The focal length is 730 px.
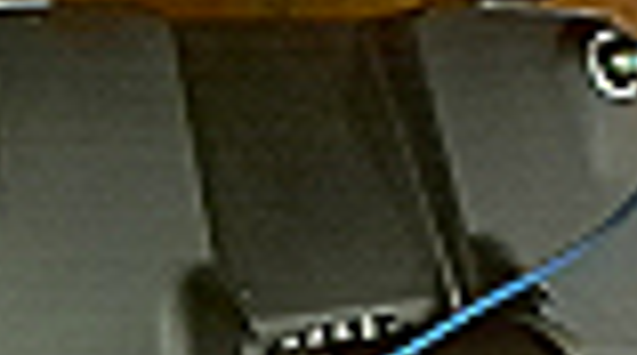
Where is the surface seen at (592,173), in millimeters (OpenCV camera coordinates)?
(205, -1, 612)

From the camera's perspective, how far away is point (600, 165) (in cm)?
61.8

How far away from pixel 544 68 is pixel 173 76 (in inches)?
12.09

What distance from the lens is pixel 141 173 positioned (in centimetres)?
44.2

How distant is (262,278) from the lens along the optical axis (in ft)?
1.575

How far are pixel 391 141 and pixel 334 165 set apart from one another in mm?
55

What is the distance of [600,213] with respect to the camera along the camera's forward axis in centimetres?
60.2

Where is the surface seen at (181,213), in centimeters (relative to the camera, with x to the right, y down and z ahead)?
(-8.4, 2.2, 44.2)

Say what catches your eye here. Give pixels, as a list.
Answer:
- blue cable [487, 302]

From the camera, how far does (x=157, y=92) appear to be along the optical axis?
18.31 inches

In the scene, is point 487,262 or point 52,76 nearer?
point 52,76

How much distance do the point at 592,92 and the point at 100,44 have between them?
39.3cm

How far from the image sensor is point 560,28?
64.7 centimetres

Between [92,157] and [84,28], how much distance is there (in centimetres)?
8.9

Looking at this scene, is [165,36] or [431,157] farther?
[431,157]

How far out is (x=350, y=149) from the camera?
55.7 cm

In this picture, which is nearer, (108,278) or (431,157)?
(108,278)

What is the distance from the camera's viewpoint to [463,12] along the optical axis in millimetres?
607
